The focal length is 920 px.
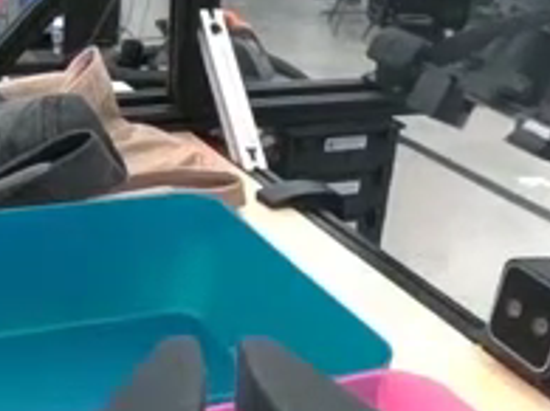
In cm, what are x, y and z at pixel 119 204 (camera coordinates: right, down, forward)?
(-8.2, -0.1, 46.6)

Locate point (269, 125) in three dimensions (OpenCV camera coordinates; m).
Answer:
(-0.010, -0.077, 0.885)

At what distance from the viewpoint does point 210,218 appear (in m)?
0.481

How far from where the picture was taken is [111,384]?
0.449 metres

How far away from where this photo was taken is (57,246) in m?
0.461

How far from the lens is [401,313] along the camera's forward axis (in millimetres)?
552

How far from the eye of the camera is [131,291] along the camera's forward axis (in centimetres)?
49.5

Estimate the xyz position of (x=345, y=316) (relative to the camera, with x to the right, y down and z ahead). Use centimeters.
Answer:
(2.7, 4.6, 38.1)

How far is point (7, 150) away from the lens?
1.716ft

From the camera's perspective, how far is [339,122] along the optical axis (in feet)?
3.030

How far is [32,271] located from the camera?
0.461 m

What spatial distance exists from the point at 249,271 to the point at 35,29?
0.425m

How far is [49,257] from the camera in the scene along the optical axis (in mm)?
462
